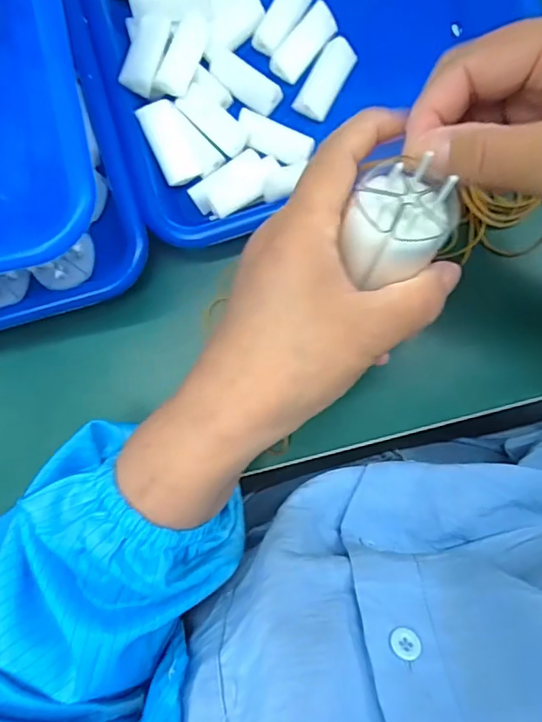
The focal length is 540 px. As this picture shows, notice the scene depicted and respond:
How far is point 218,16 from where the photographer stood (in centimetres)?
32.2

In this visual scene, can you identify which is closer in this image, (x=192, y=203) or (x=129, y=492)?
(x=129, y=492)

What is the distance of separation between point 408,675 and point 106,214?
0.930 feet

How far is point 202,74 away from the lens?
31.5 centimetres

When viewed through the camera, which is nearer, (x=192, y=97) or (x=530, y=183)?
(x=530, y=183)

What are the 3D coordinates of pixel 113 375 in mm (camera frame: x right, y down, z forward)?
(-114, 11, 387)

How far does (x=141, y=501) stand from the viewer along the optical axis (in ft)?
0.725

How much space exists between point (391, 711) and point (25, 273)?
0.943ft

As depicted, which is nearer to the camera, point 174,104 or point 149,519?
point 149,519

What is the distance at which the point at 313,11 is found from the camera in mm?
320

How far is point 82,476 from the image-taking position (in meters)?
0.236

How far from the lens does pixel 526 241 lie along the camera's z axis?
33.0 cm

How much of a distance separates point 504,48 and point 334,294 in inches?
4.19

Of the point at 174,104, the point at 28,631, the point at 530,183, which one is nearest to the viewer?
the point at 530,183

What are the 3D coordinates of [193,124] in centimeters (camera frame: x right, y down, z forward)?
(-4.5, -13.9, 31.3)

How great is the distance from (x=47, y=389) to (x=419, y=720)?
11.68 inches

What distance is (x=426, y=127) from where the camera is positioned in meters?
0.211

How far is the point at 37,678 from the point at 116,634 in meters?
0.037

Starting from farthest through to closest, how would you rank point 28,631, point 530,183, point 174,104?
point 174,104
point 28,631
point 530,183

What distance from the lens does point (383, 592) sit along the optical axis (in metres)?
0.234

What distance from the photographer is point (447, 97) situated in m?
0.207

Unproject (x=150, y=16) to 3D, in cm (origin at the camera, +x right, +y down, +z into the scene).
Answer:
(-7.1, -20.2, 31.4)

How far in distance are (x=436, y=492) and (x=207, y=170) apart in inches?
8.92
